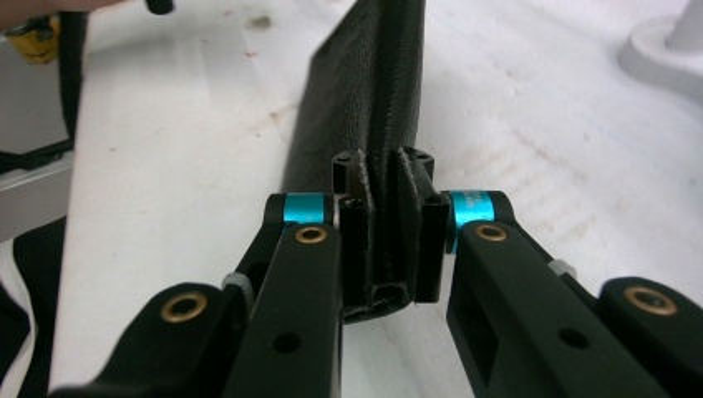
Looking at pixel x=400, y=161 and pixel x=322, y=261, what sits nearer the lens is pixel x=322, y=261.
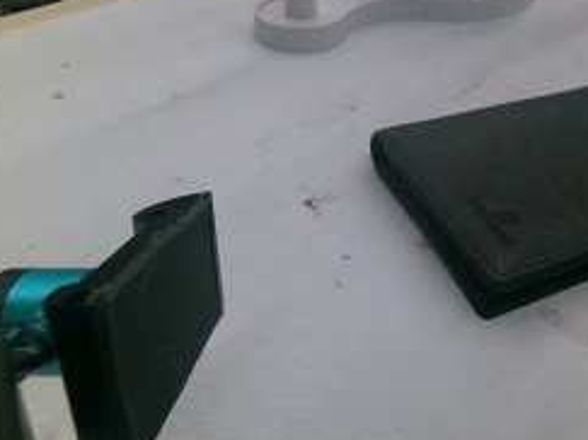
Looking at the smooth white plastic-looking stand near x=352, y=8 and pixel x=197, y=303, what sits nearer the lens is pixel x=197, y=303.
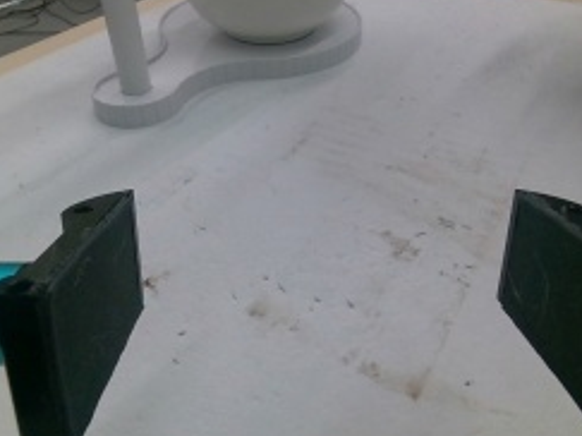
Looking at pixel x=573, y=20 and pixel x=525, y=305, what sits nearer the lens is pixel x=525, y=305.
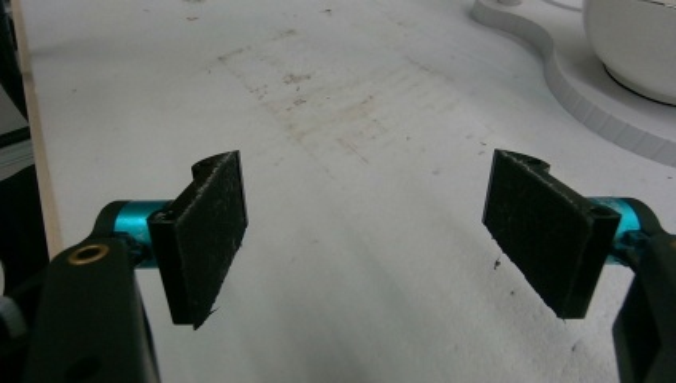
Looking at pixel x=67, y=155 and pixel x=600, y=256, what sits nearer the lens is pixel x=600, y=256.
